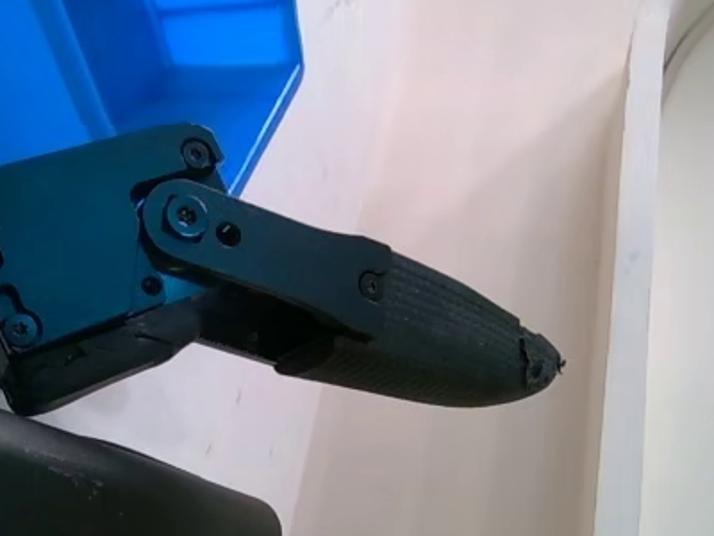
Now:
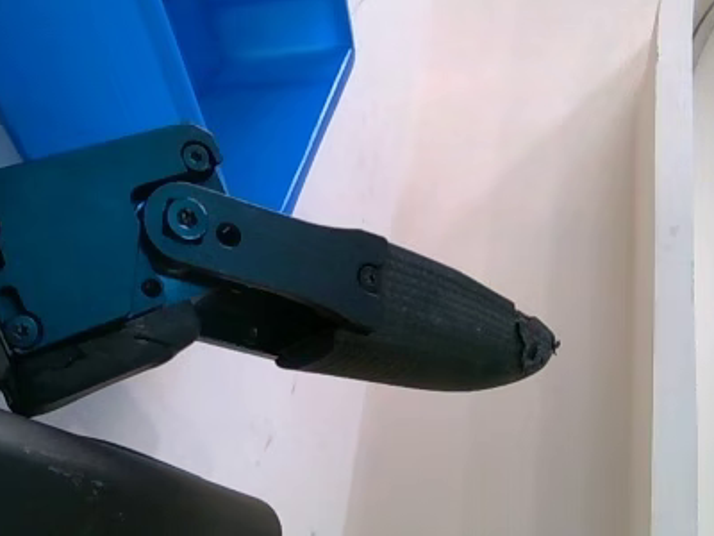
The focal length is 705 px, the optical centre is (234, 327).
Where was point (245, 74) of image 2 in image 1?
[192, 84]
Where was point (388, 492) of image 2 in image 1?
[338, 510]
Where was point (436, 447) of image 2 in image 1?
[389, 466]
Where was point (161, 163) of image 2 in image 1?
on the gripper
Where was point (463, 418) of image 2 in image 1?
[417, 439]
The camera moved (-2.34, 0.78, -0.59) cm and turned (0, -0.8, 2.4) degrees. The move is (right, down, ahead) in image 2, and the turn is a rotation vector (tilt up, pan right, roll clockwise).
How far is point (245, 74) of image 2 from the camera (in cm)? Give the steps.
In image 1: (192, 84)
Lens distortion: small
Without the rotation = (192, 84) rotated by (0, 0.8, -2.4) degrees = (192, 86)
Parallax in x = 192 − 245 = -53 px
Pixels from centre = 192 − 234 = -42 px
Depth = (focal length × move right − pixels from centre × move ahead) ÷ parallax = (705 × (-2.34) − (-42) × (-0.59)) ÷ (-53) = (-1649.7 − 24.78) ÷ (-53) = -1674.48 ÷ (-53) = 31.6 cm
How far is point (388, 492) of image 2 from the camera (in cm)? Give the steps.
In image 1: (338, 510)
Lens distortion: small
Without the rotation = (338, 510) rotated by (0, 0.8, -2.4) degrees = (356, 506)
Parallax in x = 356 − 388 = -32 px
Pixels from centre = 356 − 234 = 122 px
Depth = (focal length × move right − pixels from centre × move ahead) ÷ parallax = (705 × (-2.34) − 122 × (-0.59)) ÷ (-32) = (-1649.7 − (-71.98)) ÷ (-32) = -1577.72 ÷ (-32) = 49.3 cm
